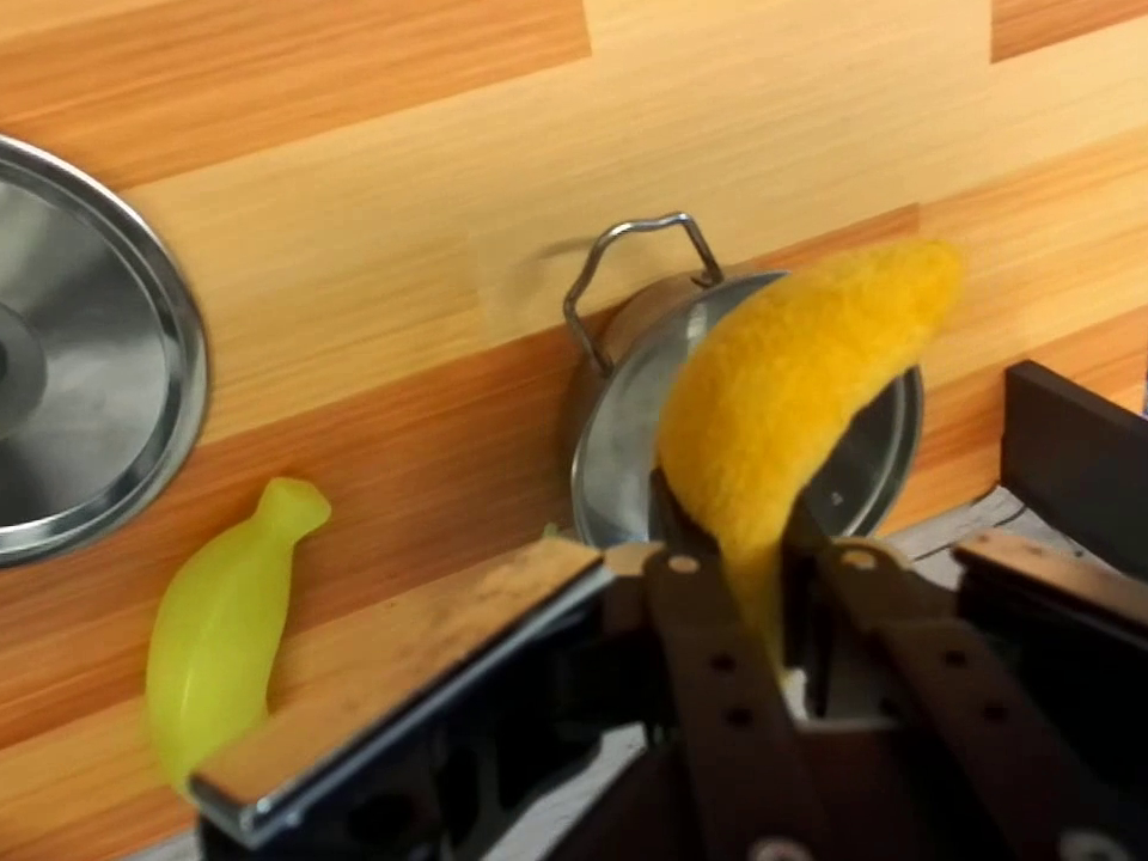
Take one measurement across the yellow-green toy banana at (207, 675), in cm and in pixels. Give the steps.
Real size ~ 7.8 cm
Edge pixels: (172, 787), (270, 481)
Size in pixels = sqrt((270 - 172)**2 + (787 - 481)**2) = 321 px
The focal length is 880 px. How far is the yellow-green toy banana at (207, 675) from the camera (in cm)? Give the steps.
Distance = focal length * real size / size in pixels = 880 * 7.8 / 321 = 21.4 cm
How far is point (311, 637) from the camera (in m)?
0.244
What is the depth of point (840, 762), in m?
0.087
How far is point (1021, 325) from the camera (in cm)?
27.7
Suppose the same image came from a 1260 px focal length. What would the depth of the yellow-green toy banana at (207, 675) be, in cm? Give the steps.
Distance = focal length * real size / size in pixels = 1260 * 7.8 / 321 = 30.6 cm
